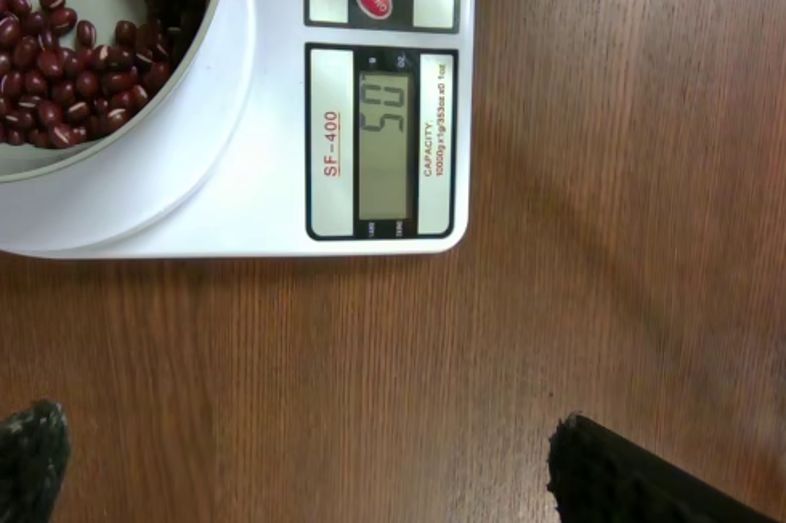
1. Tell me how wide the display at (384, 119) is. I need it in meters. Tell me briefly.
That'd be about 0.018 meters.
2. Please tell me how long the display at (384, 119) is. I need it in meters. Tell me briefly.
Maybe 0.052 meters.
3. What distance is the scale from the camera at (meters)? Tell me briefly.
0.183 meters from the camera.
